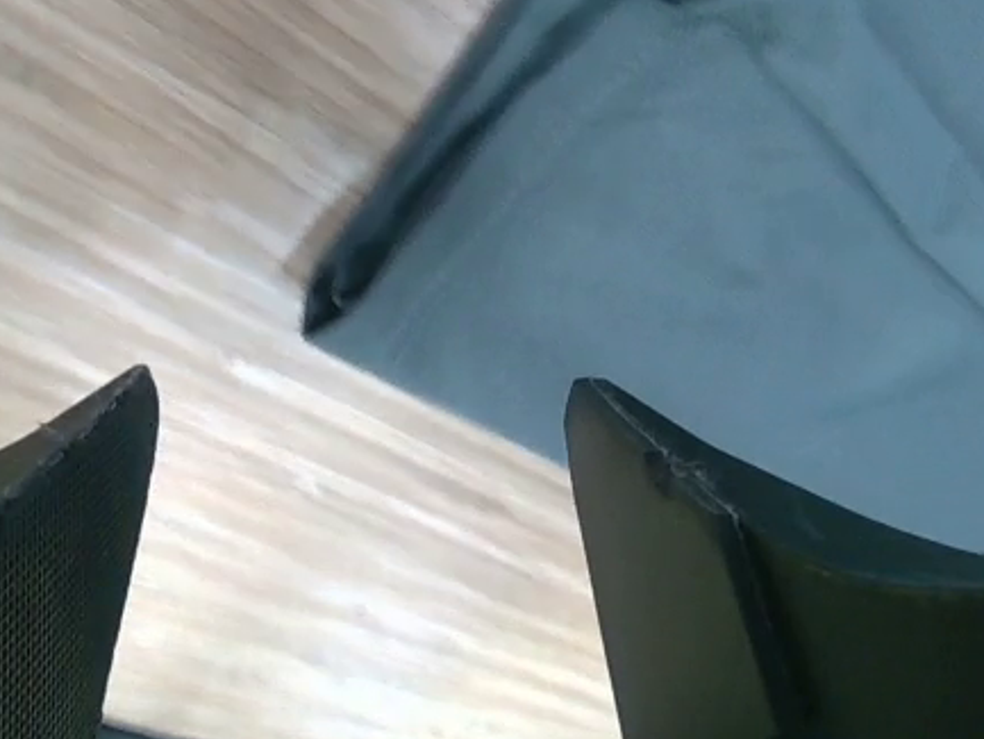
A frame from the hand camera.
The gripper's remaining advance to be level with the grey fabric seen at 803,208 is 2.2 inches.
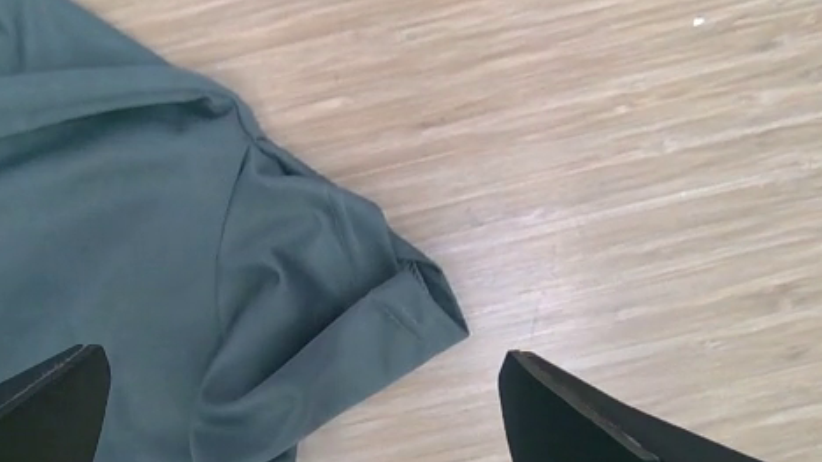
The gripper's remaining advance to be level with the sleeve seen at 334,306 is 4.0 inches.
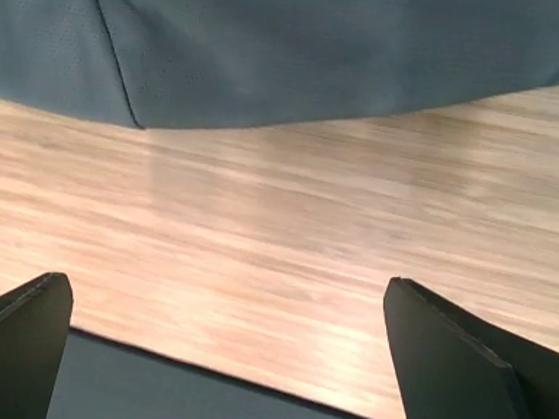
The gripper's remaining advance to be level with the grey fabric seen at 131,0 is 3.0 inches.
